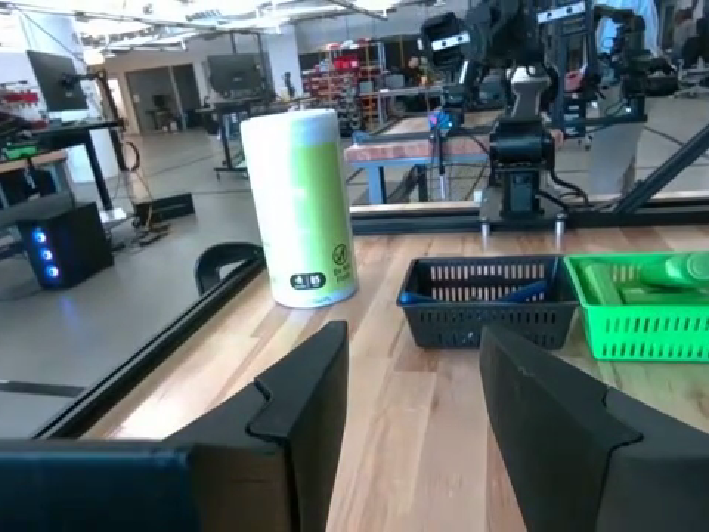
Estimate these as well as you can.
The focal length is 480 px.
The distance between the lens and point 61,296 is 284.7 centimeters.
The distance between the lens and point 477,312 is 42.3 centimeters.
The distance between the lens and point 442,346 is 43.9 centimeters.
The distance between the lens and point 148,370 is 47.5 centimeters.
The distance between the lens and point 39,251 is 300.7 centimeters.
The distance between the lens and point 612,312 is 38.2 centimeters.
